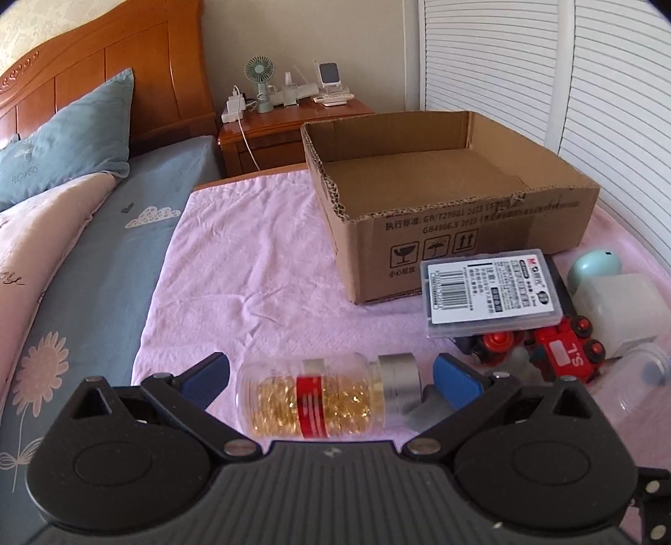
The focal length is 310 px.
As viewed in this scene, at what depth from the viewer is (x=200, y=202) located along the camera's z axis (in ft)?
1.22

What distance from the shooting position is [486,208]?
186mm

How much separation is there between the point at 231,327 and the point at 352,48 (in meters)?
1.22

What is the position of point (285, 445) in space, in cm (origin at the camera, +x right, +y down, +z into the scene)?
(-1.0, 3.5, 6.0)

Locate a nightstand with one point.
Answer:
(294, 122)

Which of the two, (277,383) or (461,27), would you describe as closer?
(277,383)

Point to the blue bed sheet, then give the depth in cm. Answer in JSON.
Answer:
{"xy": [105, 260], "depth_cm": 45.0}

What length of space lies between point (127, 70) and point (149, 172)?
45.2cm

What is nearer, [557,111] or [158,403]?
[158,403]

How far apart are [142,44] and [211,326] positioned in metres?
1.08

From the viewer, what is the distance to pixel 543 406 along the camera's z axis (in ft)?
0.22

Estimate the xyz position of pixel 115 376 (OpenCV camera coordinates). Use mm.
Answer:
(-248, 110, 286)

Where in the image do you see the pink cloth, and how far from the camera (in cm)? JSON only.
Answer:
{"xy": [252, 268], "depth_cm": 27.0}

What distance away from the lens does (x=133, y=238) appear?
0.49 meters

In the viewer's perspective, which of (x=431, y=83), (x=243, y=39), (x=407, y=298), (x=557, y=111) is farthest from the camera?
(x=431, y=83)

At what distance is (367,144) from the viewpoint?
378 millimetres

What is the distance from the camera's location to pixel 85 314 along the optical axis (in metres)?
0.36

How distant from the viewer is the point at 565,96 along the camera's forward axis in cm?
42.6

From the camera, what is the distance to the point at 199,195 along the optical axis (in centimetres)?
38.7

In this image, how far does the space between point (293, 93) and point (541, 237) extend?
0.99 m
